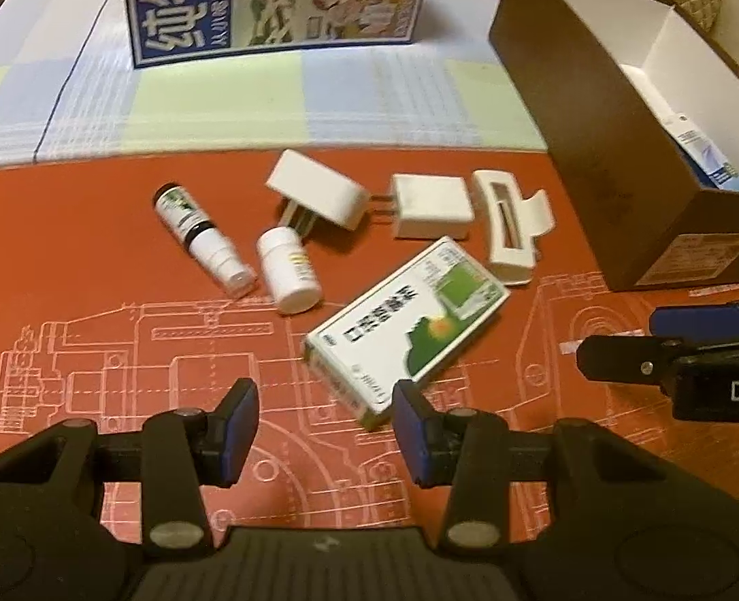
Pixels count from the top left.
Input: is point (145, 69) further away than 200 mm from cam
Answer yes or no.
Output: Yes
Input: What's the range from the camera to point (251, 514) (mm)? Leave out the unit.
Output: 234
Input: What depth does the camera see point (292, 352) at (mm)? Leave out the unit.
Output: 285
